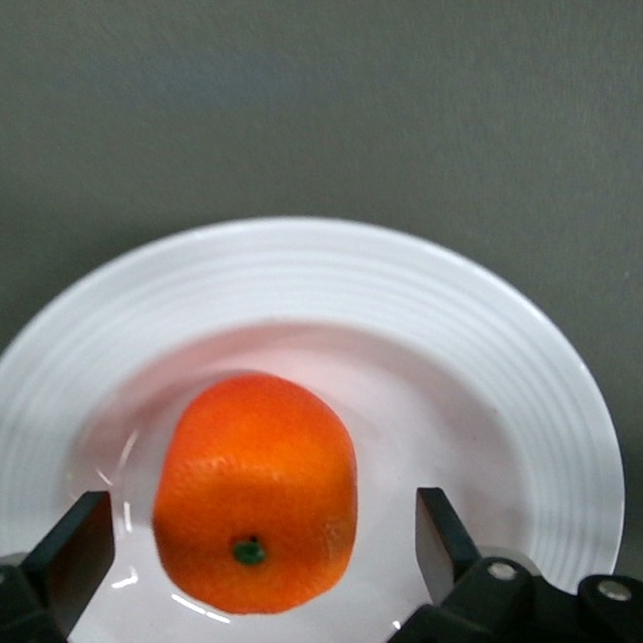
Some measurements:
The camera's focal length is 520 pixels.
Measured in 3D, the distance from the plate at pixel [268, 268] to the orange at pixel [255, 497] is 2.5 inches.
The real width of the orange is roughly 2.2 inches.
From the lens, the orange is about 5.2 inches away.
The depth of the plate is 6.0 inches.
